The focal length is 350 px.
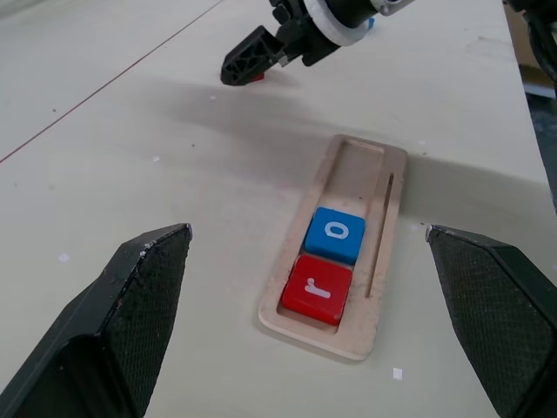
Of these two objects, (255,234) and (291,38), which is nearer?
(255,234)

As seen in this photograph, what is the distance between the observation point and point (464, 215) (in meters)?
0.224

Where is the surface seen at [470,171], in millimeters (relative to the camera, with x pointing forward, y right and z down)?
(255, 144, -30)

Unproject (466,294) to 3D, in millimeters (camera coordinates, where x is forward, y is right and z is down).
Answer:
(82, 45, 20)

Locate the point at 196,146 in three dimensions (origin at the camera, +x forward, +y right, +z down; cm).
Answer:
(25.1, -6.0, -4.7)

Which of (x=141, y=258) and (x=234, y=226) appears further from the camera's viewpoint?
(x=234, y=226)

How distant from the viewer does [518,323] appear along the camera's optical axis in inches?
2.56

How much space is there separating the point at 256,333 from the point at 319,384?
0.118 feet

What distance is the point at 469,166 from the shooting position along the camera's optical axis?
0.259 m

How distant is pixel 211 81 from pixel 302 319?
0.236 m

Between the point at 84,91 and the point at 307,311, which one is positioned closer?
the point at 307,311

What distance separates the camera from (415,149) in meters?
0.267

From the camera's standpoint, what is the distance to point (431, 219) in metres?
0.219

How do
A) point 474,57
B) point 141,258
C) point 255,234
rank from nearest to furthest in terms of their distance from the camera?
point 141,258 → point 255,234 → point 474,57

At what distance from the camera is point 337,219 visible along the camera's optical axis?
0.203 metres

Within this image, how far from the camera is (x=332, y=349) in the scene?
0.158 meters

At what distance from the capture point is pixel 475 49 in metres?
0.409

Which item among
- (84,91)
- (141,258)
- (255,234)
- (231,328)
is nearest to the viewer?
(141,258)

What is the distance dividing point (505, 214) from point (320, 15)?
0.603ft

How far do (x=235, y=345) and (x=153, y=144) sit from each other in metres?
0.161

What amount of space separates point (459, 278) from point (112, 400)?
0.080 metres

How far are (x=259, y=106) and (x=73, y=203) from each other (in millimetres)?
160

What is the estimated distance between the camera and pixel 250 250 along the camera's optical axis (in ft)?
0.634
